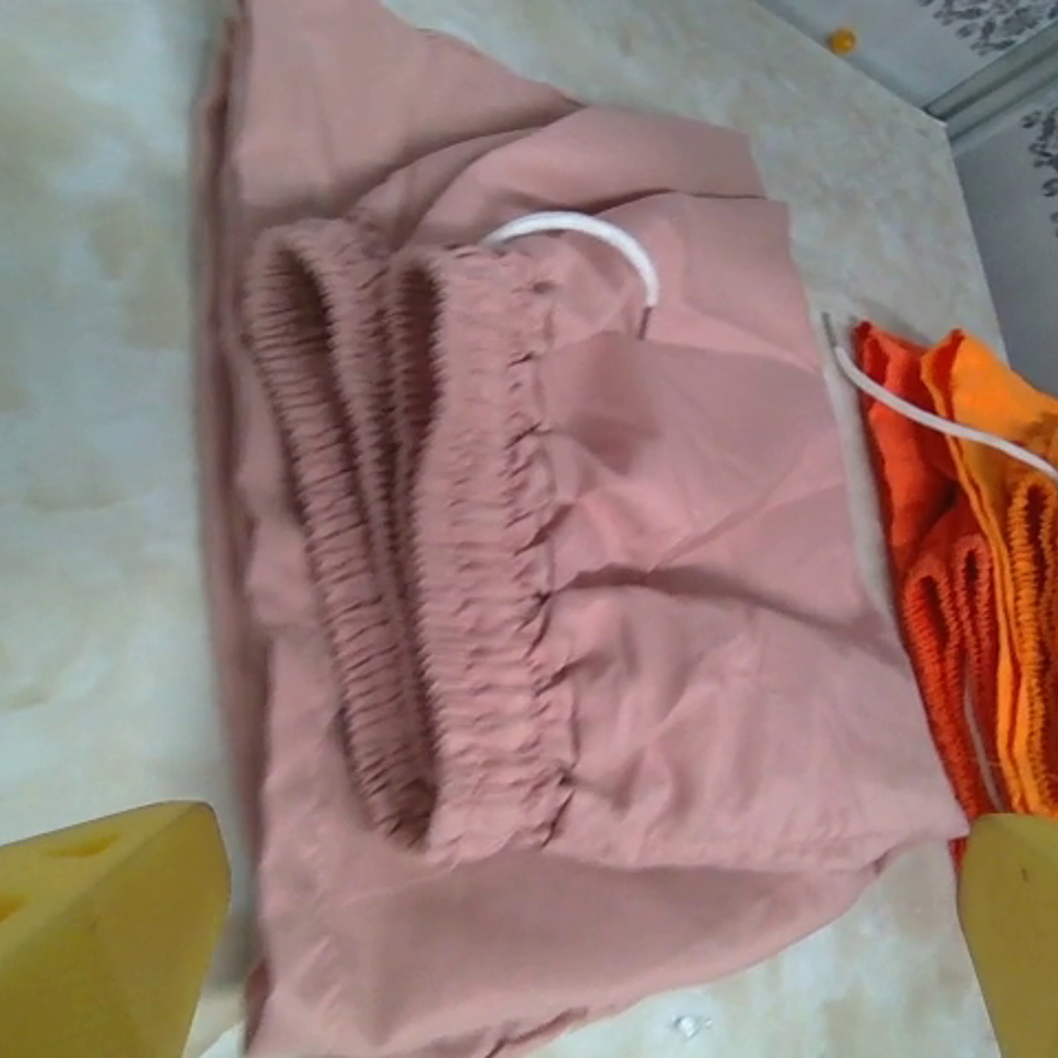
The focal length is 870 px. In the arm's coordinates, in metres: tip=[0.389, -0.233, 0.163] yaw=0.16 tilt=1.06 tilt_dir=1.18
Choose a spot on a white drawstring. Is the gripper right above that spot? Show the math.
White drawstring: at (854, 373)
Where the gripper would land: (155, 865)
Offset right in the picture: about 0.295 m
Offset up in the picture: about 0.244 m
Picture right, in the arm's axes = (cos(yaw), sin(yaw)) = (cos(0.16), sin(0.16)) = (0.987, 0.159)
Picture up, in the arm's axes = (-sin(yaw), cos(yaw)) = (-0.159, 0.987)
Move = offset right * picture right + offset up * picture up = 0.295 * (0.987, 0.159) + 0.244 * (-0.159, 0.987) = (0.252, 0.288) m
Goal = tip + move = (0.389, -0.233) + (0.252, 0.288) = (0.641, 0.055) m
Length of the move = sqrt(0.252^2 + 0.288^2) = 0.383 m
Lined up (within 0.02 m)? 0.383 >= 0.02, so no
